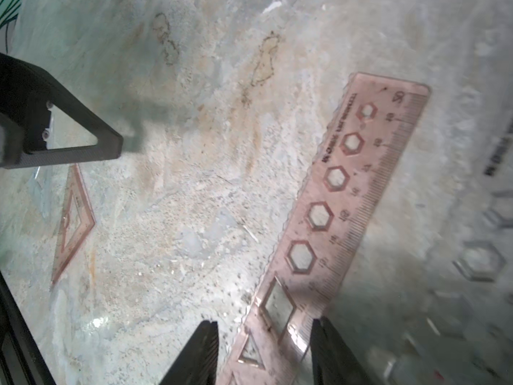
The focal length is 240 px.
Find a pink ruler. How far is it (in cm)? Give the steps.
Location: (350, 208)
Edges: (282, 233), (350, 263)
Apparent span = √((350 - 282)² + (263 - 233)²) = 74 px
Real span ≈ 3.1 cm
Depth = focal length · real span / apparent span = 240 · 3.1 / 74 = 10.1 cm
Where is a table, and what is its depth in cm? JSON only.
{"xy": [170, 205], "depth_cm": 15.3}
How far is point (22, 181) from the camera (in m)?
0.288
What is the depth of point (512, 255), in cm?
7.5
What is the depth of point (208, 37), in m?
0.153
